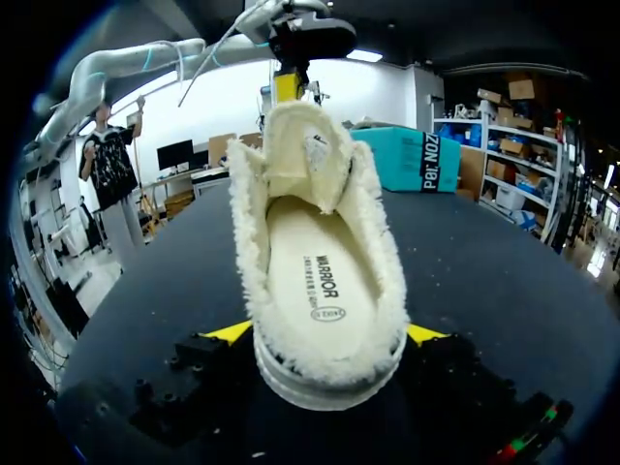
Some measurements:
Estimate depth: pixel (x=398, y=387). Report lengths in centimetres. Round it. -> roughly 8 centimetres
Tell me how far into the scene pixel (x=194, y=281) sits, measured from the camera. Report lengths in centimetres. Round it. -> roughly 16 centimetres
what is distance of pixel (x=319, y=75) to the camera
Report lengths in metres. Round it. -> roughly 2.45 metres
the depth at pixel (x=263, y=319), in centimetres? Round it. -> roughly 7 centimetres
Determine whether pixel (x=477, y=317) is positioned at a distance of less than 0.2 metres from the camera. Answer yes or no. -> yes
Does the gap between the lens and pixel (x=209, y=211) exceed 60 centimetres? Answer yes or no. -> no
